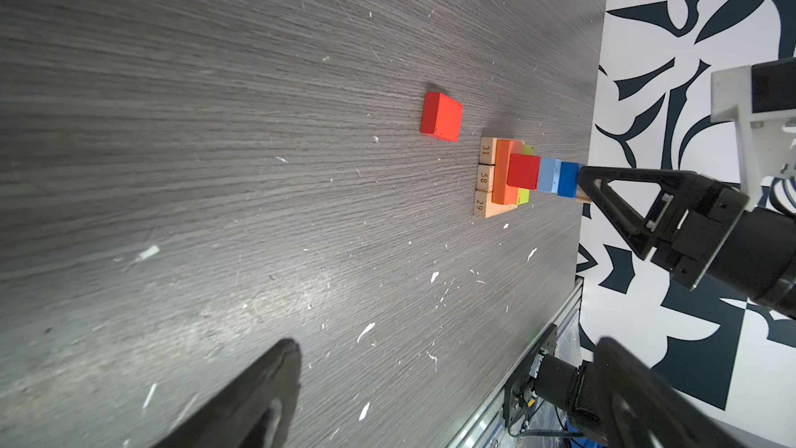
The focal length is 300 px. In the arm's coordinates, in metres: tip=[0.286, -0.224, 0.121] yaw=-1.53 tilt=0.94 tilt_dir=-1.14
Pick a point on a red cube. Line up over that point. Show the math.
Red cube: at (442, 110)
Where the gripper would land: (279, 266)
Offset right in the image ≈ 0.116 m
Offset up in the image ≈ 0.079 m
Image right, in the arm's axes = (cos(yaw), sin(yaw)) = (cos(-1.53), sin(-1.53)) = (0.041, -0.999)
Image up, in the arm's axes = (-sin(yaw), cos(yaw)) = (0.999, 0.041)
Move = offset right × image right + offset up × image up = 0.116 × (0.041, -0.999) + 0.079 × (0.999, 0.041) = (0.084, -0.113) m
New position = tip + move = (0.286, -0.224) + (0.084, -0.113) = (0.370, -0.337) m
Distance to move = √(0.084² + (-0.113)²) = 0.141 m
Lined up before moving (within 0.02 m)? 0.141 ≥ 0.02, so no
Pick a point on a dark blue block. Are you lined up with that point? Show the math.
Dark blue block: at (568, 167)
Where the gripper would land: (279, 266)
Offset right in the image ≈ 0.214 m
Offset up in the image ≈ 0.036 m
Image right, in the arm's axes = (cos(yaw), sin(yaw)) = (cos(-1.53), sin(-1.53)) = (0.041, -0.999)
Image up, in the arm's axes = (-sin(yaw), cos(yaw)) = (0.999, 0.041)
Move = offset right × image right + offset up × image up = 0.214 × (0.041, -0.999) + 0.036 × (0.999, 0.041) = (0.045, -0.212) m
New position = tip + move = (0.286, -0.224) + (0.045, -0.212) = (0.331, -0.436) m
Distance to move = √(0.045² + (-0.212)²) = 0.217 m
Lined up (within 0.02 m)? 0.217 ≥ 0.02, so no
